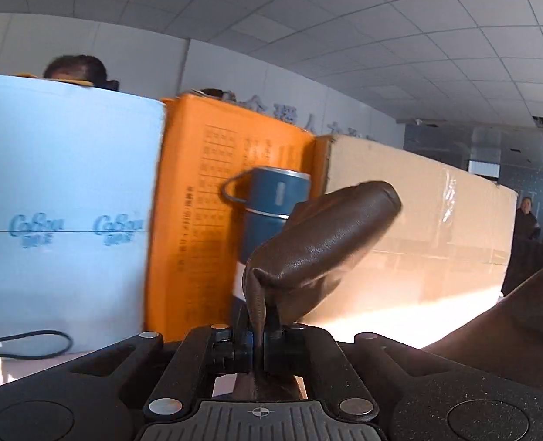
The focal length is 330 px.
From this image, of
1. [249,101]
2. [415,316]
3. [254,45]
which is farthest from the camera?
[249,101]

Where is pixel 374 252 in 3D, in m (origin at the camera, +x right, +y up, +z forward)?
(0.136, -0.042, 0.414)

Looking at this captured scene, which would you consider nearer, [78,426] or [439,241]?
[78,426]

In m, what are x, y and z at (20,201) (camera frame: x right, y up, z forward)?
(-0.222, 0.019, 0.226)

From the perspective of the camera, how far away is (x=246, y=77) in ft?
13.425

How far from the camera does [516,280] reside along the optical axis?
50.78 inches

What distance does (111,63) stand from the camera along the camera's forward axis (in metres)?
3.160

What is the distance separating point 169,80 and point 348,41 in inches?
85.49

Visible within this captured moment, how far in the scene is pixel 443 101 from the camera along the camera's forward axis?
164.95 inches

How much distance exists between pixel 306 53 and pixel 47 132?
13.497 feet

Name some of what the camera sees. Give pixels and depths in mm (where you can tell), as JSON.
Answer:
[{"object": "counter", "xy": [43, 361]}, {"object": "blue flask", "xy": [267, 211], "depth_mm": 327}]

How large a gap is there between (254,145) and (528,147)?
6574 mm

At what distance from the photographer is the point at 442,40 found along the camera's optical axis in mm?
2550

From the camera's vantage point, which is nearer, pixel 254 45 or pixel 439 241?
pixel 439 241

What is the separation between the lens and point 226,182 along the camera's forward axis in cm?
35.3

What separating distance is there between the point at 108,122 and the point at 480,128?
6.154 metres

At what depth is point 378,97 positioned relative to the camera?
4.827 meters

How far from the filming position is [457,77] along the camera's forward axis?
3.254 meters
